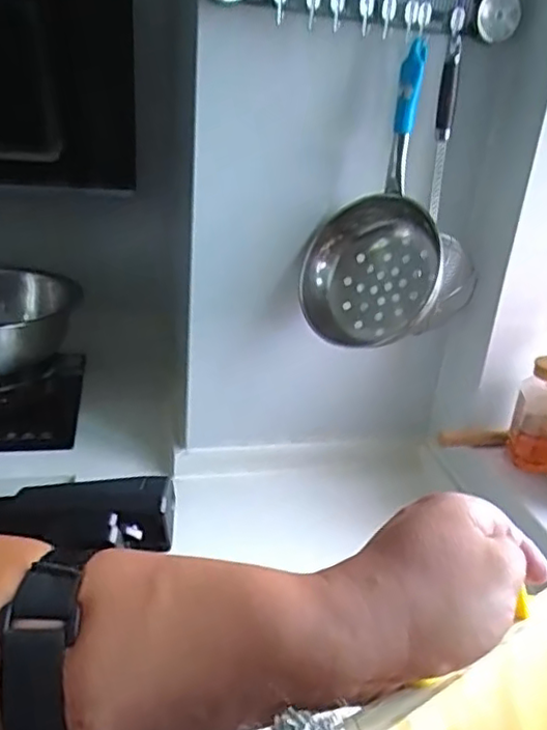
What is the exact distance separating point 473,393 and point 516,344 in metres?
0.100

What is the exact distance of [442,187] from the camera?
0.962 m

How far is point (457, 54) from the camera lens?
0.876 meters

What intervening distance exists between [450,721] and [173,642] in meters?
0.112

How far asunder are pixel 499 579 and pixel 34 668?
177 millimetres

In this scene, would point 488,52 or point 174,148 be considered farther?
point 174,148

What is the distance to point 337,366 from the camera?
1.117 meters

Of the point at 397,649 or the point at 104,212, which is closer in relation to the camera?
the point at 397,649

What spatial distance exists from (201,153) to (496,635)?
2.752ft

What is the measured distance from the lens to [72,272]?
1.584 meters

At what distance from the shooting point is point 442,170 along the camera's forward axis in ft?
3.113

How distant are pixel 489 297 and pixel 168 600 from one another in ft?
2.945

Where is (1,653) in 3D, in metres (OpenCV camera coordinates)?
(-0.097, 0.104, 0.237)

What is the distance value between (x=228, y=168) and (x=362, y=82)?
0.217 metres

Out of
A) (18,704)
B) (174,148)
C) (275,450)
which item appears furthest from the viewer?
(174,148)

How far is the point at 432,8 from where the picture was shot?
0.842 meters

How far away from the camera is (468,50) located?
87.7 centimetres

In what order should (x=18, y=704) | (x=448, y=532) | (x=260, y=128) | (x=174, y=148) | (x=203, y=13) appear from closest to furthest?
(x=18, y=704)
(x=448, y=532)
(x=203, y=13)
(x=260, y=128)
(x=174, y=148)

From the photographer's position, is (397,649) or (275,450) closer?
(397,649)

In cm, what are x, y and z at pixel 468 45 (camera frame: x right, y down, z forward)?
(25.5, -41.3, 87.3)

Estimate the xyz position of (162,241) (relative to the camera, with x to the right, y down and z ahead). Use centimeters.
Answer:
(-25.3, -28.1, 154.9)

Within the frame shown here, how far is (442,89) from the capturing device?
891 mm

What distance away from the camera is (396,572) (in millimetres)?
252
